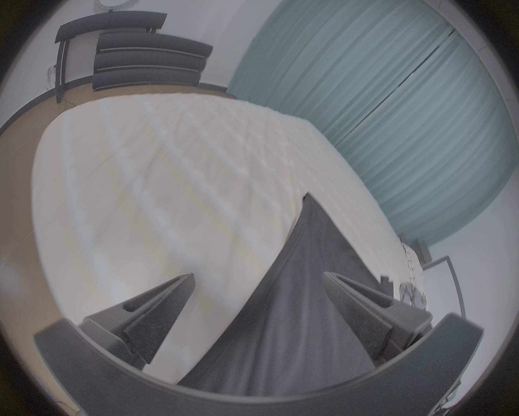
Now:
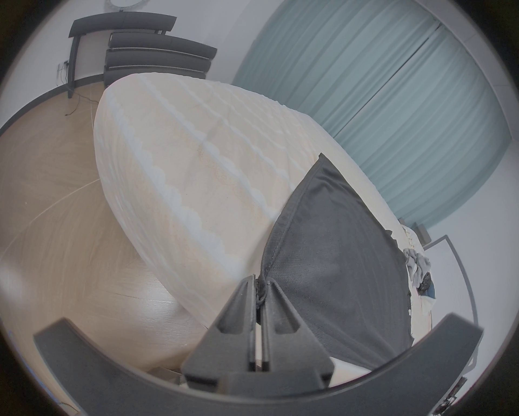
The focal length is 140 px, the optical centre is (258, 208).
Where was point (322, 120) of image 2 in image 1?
[324, 125]
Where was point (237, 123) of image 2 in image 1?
[158, 183]
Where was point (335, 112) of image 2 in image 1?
[339, 117]
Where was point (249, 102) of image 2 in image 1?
[213, 119]
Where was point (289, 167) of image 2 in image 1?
[232, 259]
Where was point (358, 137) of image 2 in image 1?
[363, 145]
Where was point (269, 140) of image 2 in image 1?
[211, 202]
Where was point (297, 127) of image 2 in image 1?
[282, 148]
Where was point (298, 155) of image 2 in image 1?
[263, 215]
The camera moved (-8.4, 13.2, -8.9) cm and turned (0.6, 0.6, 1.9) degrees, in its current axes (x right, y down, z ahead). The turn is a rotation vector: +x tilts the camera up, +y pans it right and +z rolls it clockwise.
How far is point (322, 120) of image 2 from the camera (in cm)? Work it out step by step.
In image 1: (324, 125)
Lens distortion: too large to triangulate
Estimated depth ≈ 132.9 cm
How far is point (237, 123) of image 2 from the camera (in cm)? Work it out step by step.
In image 1: (158, 183)
Lens distortion: too large to triangulate
Estimated depth ≈ 23.6 cm
